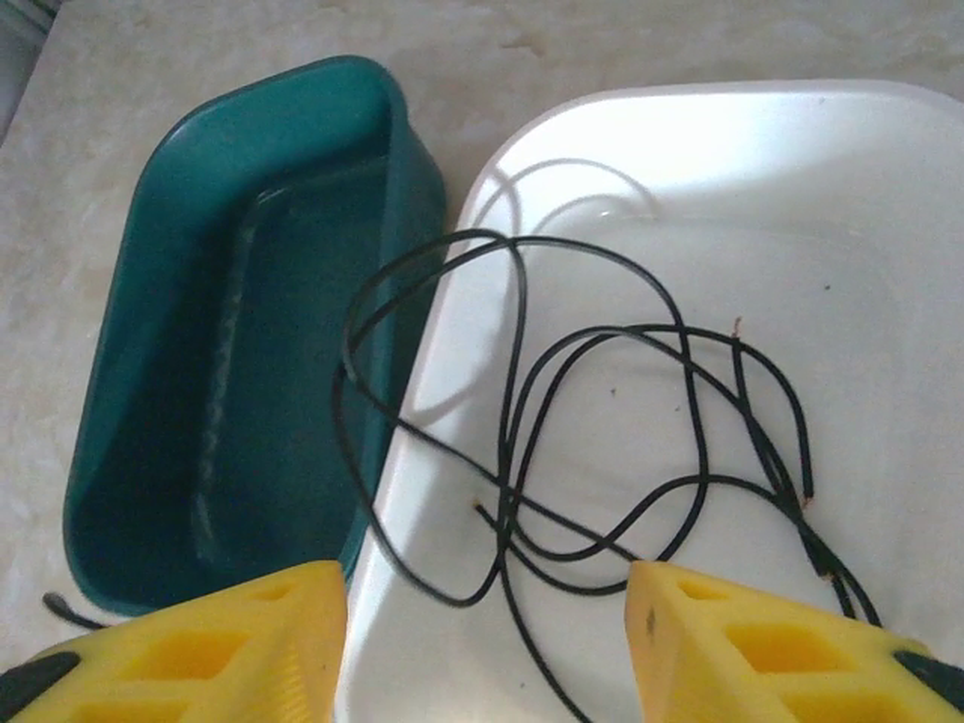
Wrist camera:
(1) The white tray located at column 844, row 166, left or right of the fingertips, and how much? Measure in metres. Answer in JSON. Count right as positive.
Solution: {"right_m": 0.118}
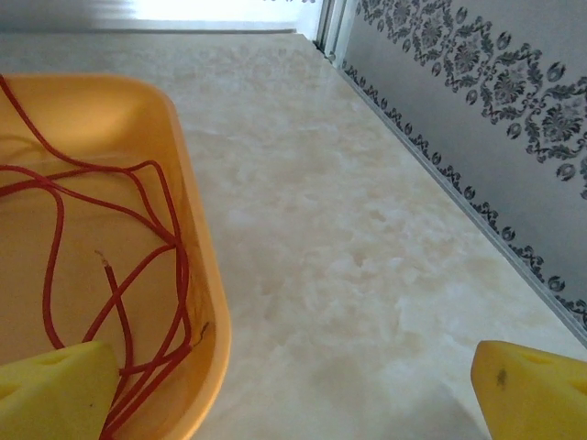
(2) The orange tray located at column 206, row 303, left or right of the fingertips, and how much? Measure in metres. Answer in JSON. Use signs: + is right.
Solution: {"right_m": -0.037}
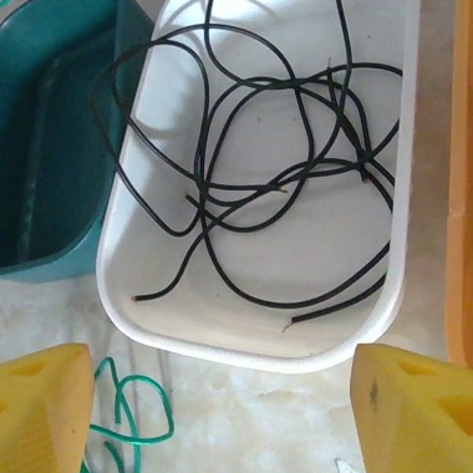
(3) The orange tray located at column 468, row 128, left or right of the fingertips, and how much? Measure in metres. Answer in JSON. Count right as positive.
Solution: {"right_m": 0.102}
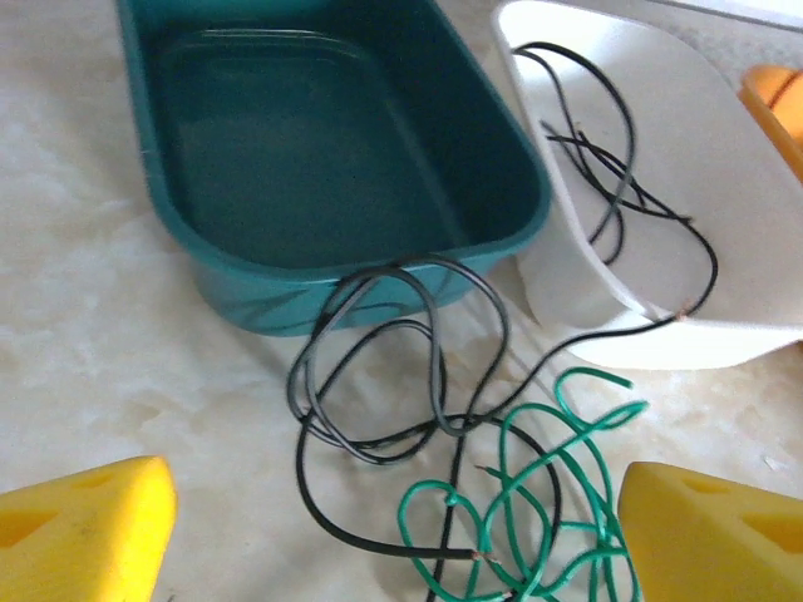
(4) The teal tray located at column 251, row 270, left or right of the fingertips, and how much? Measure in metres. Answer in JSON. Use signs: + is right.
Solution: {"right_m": -0.046}
